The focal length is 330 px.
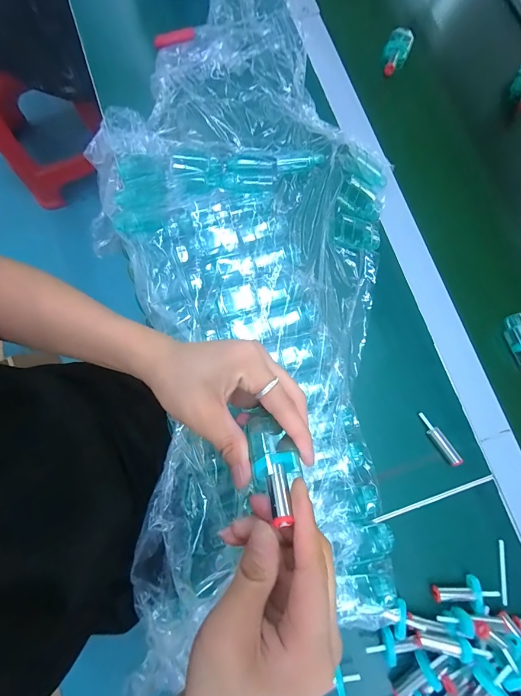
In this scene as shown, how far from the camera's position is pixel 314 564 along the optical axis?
0.185 metres

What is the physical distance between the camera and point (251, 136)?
43.1 cm

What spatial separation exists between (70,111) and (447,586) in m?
1.693

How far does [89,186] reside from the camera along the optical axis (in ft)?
3.693

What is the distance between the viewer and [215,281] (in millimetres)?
386

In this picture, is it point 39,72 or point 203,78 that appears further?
point 39,72

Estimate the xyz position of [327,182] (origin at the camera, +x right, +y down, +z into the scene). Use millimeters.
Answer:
(83, -203, 410)

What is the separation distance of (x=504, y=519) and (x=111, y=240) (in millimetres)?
615

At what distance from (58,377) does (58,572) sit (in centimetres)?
20.9

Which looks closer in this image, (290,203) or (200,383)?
(200,383)

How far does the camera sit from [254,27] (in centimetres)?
44.6

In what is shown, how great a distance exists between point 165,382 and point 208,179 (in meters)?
0.272

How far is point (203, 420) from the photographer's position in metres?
0.234

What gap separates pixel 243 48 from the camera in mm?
439

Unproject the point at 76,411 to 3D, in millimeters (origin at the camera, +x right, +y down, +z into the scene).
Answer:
(-220, 76, 396)

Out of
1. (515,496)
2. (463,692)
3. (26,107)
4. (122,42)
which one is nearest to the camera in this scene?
(463,692)

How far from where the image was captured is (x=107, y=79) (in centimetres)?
75.3

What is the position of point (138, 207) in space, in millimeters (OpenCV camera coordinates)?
(-143, -165, 392)

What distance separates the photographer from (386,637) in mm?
322

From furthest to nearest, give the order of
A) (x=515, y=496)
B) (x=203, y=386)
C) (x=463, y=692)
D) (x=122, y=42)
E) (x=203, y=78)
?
1. (x=122, y=42)
2. (x=203, y=78)
3. (x=515, y=496)
4. (x=463, y=692)
5. (x=203, y=386)

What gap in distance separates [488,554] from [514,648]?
0.075 meters

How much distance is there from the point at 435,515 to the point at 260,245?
1.179ft

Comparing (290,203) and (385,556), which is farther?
(290,203)
